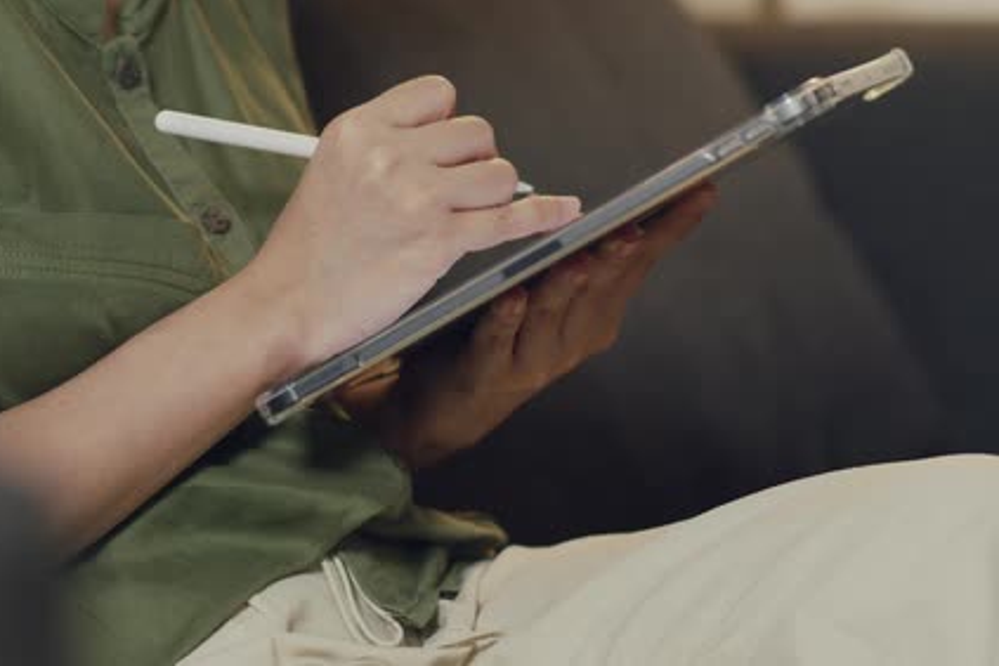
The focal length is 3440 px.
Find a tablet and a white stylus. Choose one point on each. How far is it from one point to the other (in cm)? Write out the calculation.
Tablet: pixel (582, 230), depth: about 109.8 cm
White stylus: pixel (246, 135), depth: about 116.6 cm
Offset across the image: about 11.3 cm
Depth offset = 116.6 - 109.8 = 6.8 cm
Straight-line distance = sqrt(offset across the image^2 + depth offset^2) = sqrt(11.3^2 + 6.8^2) = 13.2 cm
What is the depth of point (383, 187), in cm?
114.3
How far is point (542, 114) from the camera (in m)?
1.649
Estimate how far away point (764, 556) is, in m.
1.121
